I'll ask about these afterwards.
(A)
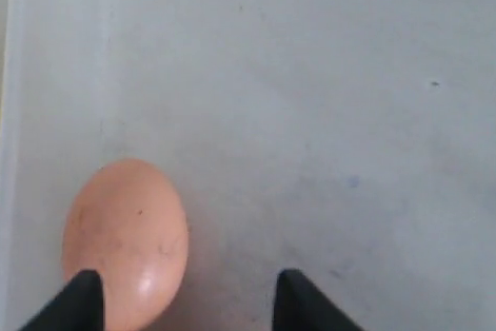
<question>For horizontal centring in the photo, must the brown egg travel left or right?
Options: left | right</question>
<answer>right</answer>
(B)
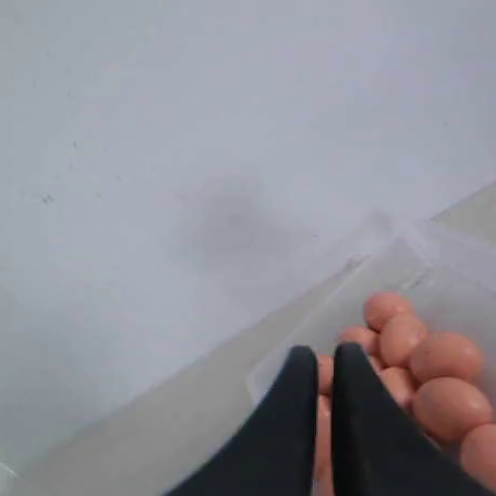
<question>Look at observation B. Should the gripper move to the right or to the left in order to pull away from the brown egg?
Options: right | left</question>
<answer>left</answer>
